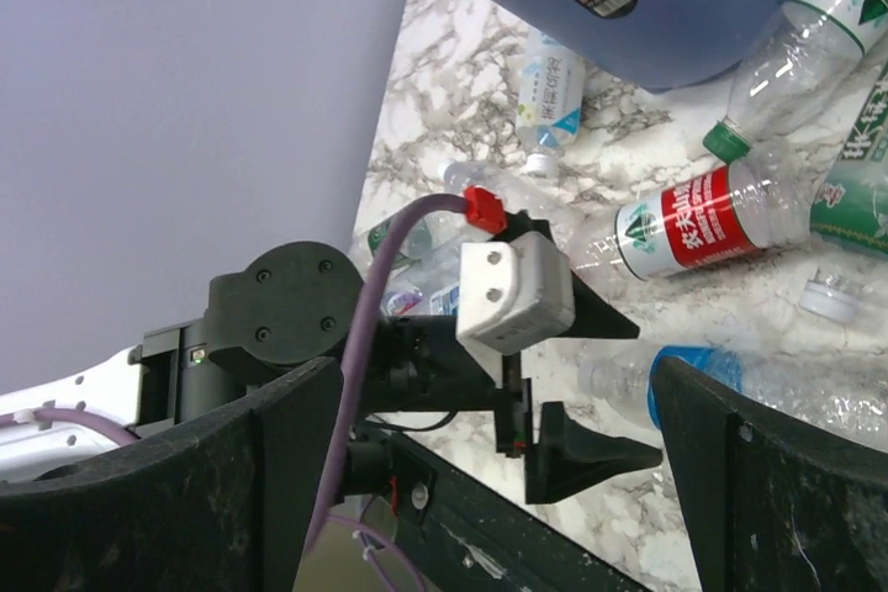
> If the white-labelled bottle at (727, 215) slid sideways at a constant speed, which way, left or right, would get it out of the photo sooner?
Right
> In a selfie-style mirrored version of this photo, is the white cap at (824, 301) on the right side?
No
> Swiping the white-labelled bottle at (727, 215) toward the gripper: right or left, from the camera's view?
Left
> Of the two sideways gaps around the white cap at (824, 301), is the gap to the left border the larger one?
Yes
